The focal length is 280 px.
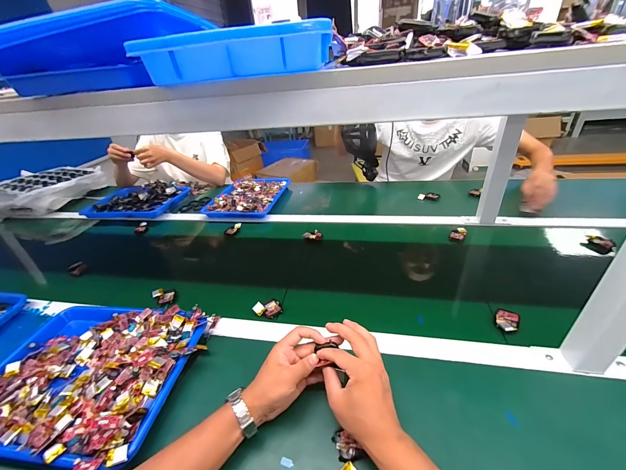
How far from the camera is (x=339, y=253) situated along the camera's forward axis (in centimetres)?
124.9

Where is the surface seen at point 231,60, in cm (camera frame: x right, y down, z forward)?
(-8.9, -18.9, 29.8)

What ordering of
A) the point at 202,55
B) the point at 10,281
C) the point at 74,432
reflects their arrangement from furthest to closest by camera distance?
the point at 10,281, the point at 74,432, the point at 202,55

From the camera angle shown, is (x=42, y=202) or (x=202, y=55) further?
(x=42, y=202)

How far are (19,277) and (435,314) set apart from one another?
1.374m

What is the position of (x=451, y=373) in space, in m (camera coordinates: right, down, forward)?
(0.210, 0.210, 0.417)

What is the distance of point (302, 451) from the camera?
1.172ft

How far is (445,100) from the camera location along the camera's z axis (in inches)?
11.57

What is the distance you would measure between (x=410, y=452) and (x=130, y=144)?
1441 mm

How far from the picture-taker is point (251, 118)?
34.1cm

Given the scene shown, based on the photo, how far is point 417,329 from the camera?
0.552m

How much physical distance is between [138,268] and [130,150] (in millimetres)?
691

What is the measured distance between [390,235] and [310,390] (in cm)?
92.6

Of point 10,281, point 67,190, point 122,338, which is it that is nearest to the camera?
point 122,338

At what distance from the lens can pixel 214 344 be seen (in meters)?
0.500

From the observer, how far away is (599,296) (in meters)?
0.366

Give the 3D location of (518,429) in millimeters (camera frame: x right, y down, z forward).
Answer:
(260, 246, 348)

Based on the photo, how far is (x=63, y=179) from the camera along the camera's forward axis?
1118mm

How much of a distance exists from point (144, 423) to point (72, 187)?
1126mm

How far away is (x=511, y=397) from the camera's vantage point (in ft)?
1.243

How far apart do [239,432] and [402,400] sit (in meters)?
0.226

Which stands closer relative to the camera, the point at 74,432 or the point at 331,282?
the point at 74,432

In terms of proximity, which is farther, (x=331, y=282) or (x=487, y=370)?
(x=331, y=282)
